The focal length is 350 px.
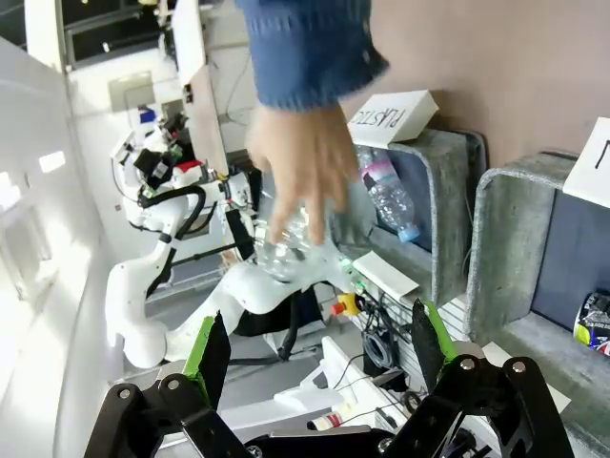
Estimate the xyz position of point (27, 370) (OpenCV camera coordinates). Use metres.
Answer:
(-1.805, 0.874, 1.599)

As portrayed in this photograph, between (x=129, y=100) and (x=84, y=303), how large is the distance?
11.536 feet

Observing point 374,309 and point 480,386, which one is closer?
point 480,386

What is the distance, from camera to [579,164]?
0.665ft

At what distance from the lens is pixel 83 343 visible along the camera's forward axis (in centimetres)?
273.6

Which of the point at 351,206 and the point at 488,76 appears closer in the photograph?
the point at 488,76

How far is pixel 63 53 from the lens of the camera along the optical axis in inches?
163.03

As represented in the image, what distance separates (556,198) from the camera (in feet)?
0.967

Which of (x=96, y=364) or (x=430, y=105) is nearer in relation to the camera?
(x=430, y=105)

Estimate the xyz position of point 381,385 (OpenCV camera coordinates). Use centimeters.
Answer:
(24.4, 47.5, 102.0)

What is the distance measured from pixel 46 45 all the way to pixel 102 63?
112.5 centimetres

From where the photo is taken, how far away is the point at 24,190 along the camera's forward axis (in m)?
2.423

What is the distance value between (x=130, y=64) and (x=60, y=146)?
201.1cm

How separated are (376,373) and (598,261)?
0.931 m

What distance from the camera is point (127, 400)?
86 mm

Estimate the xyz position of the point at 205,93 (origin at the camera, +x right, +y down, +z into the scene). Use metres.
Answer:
(-0.570, -0.814, 1.808)

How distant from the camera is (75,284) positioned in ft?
10.012

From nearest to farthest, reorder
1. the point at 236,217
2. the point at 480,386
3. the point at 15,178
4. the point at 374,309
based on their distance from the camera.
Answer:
the point at 480,386 < the point at 374,309 < the point at 236,217 < the point at 15,178

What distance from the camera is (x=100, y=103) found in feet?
15.558

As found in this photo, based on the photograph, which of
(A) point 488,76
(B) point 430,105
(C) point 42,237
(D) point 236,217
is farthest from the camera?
(C) point 42,237

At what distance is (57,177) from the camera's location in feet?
11.298

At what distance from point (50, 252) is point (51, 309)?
660mm

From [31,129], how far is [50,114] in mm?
852
